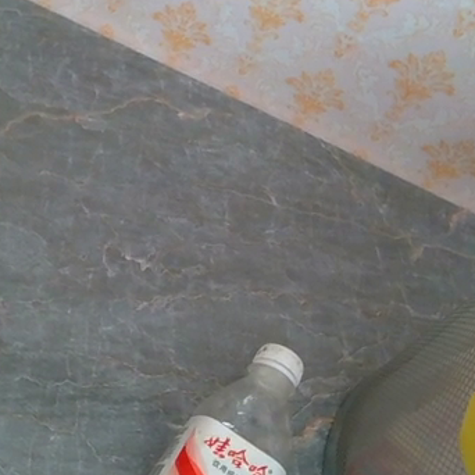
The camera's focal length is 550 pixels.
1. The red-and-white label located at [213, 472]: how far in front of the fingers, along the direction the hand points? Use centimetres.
Close to 12.5 cm.
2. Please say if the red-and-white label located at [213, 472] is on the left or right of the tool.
From what I can see, right.
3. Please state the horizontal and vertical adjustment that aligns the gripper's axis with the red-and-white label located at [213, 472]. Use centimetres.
It's 1.2 cm to the right and 17.0 cm down.
